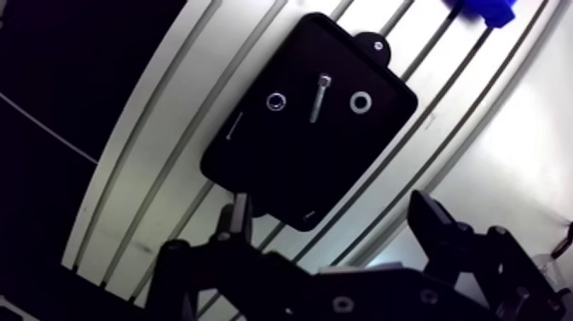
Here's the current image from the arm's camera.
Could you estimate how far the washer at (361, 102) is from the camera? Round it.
Around 32 cm
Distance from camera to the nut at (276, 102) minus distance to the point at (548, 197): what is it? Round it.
Around -8 cm
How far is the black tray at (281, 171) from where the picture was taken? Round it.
Around 35 cm
